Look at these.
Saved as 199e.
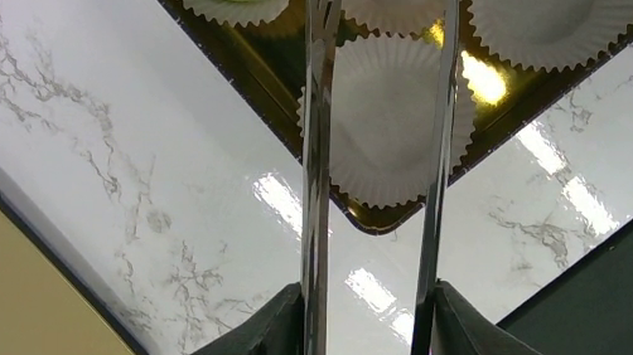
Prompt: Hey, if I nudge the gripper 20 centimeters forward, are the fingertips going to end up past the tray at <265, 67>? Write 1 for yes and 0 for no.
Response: 1

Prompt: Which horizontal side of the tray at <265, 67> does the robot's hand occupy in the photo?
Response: Right.

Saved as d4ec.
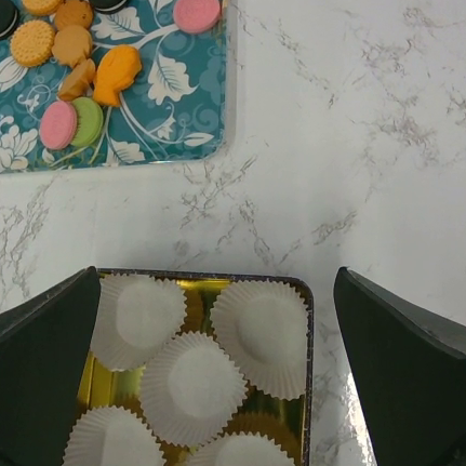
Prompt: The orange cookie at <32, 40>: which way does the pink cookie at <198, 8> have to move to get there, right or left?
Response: Left.

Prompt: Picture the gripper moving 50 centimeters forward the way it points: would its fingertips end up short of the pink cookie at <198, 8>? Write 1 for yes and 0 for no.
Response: 0

